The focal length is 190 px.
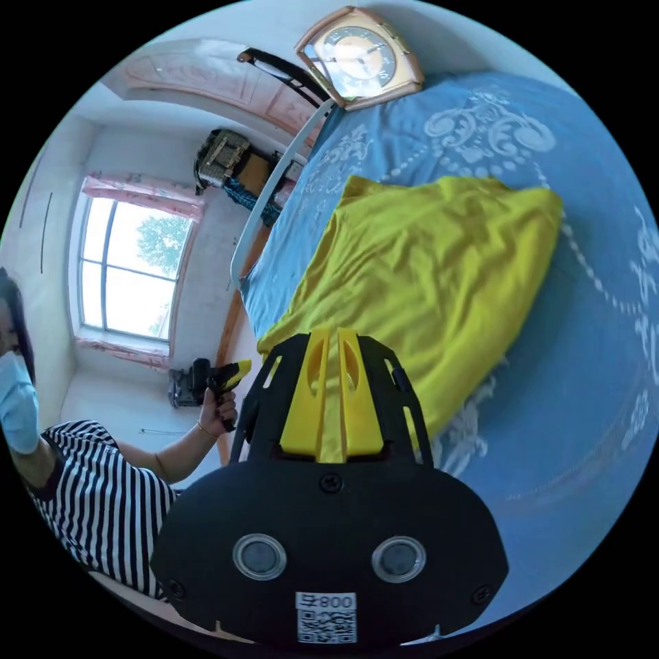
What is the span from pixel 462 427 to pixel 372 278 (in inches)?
9.16

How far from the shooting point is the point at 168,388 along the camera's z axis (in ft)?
10.460

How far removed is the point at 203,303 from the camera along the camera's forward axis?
3.020 metres

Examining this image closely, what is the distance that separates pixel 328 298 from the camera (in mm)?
345

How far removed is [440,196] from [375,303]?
18.5 cm

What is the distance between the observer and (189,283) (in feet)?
8.847

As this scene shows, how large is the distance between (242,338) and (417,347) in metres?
3.184

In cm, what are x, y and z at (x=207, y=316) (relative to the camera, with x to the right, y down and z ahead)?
(-235.4, -33.3, 317.7)

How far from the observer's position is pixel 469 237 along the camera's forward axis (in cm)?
18.0

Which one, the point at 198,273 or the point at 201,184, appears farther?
the point at 198,273

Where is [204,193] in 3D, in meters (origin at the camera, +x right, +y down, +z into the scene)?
(-1.878, -2.047, 1.989)

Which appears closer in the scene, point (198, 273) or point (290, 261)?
point (290, 261)

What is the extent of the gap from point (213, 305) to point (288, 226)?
10.675 feet

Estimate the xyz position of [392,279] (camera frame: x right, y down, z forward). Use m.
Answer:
(0.086, -0.077, 0.257)

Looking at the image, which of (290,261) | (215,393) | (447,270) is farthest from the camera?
(290,261)

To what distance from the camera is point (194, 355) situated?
339.1 cm

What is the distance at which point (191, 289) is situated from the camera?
2776 millimetres

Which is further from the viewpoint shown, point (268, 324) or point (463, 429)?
point (268, 324)

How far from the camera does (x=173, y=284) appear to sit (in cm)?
273.3

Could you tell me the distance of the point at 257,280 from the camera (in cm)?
73.0

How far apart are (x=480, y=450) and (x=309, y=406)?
199 mm

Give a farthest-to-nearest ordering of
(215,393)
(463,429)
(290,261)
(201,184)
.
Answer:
(201,184), (290,261), (215,393), (463,429)

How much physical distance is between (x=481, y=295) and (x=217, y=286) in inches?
144.18
